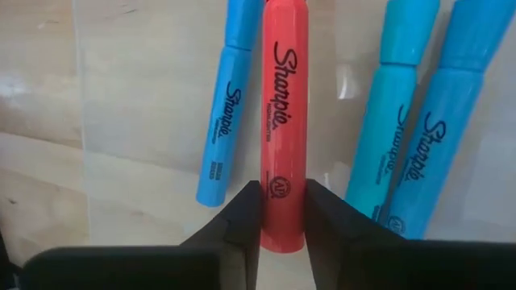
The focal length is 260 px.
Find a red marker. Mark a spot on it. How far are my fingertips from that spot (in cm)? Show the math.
Where the fingertips would meet: pixel (281, 191), depth ≈ 10.9 cm
Red marker: pixel (285, 13), depth ≈ 8.9 cm
Ahead = object depth − fingertip depth = 8.9 − 10.9 = -2.0 cm
Right of the fingertips ≈ 0.0 cm
Down from the fingertips ≈ -6.4 cm
Straight-line distance = √(ahead² + right² + down²) = √((-2.0)² + 0.0² + (-6.4)²) = 6.7 cm
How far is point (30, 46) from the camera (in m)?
0.229
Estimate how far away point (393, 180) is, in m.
0.126
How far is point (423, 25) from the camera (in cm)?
9.8
